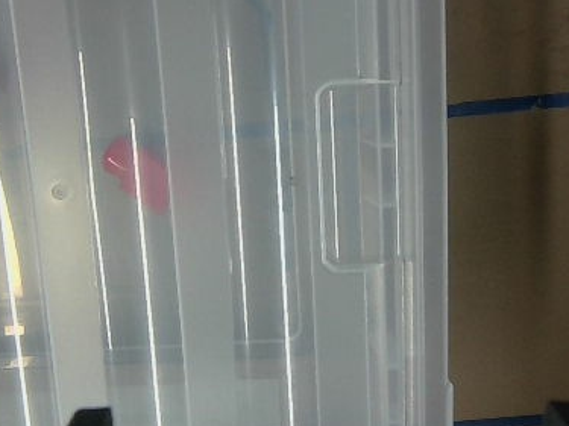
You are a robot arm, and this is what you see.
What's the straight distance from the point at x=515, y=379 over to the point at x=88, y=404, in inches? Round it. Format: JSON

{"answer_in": 13}

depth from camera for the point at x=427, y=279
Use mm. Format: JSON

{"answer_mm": 319}

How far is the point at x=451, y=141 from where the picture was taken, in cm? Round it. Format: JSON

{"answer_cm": 49}

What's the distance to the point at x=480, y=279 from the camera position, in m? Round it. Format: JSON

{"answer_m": 0.51}

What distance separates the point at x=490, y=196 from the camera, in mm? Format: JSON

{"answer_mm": 496}

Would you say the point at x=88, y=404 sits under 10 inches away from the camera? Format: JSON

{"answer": false}

